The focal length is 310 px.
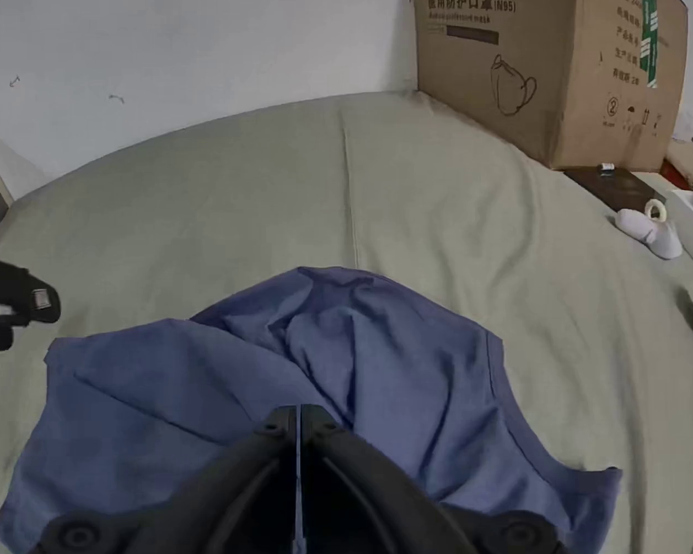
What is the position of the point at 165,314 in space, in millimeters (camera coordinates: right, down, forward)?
(-179, 38, 275)

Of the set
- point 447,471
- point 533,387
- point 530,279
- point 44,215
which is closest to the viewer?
point 447,471

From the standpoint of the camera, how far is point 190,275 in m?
0.313

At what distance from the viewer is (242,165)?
50.9 centimetres

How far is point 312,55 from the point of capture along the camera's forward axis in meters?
0.757

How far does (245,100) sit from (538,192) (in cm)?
79.9

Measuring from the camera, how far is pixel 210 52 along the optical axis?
667 mm

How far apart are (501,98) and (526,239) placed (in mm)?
413

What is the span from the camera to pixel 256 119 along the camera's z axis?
0.722 meters

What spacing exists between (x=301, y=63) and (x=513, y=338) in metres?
0.883

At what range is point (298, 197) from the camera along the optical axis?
414 millimetres

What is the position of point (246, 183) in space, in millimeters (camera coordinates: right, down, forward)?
(-151, -146, 454)

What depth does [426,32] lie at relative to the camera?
2.336 feet

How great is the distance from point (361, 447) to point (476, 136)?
0.639 meters

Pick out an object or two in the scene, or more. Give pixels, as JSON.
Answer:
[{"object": "shirt", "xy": [167, 407]}]

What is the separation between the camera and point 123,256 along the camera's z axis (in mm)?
347

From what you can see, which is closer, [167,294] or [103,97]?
[167,294]

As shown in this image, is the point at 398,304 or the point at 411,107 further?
the point at 411,107
